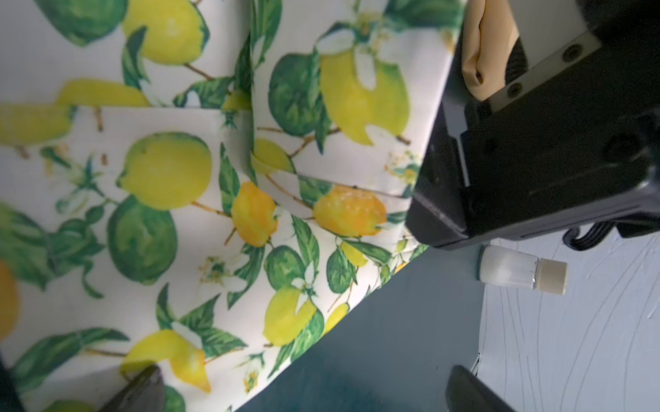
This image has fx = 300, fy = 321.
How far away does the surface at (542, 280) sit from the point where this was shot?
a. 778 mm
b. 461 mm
b
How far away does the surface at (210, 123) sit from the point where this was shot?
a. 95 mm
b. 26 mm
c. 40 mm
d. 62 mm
a
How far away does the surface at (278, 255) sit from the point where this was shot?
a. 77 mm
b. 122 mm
b
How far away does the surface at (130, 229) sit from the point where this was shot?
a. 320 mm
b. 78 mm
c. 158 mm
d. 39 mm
b
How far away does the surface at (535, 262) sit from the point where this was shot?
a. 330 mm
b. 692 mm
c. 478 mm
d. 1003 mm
c
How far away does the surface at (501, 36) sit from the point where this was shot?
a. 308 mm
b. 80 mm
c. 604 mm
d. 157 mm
a
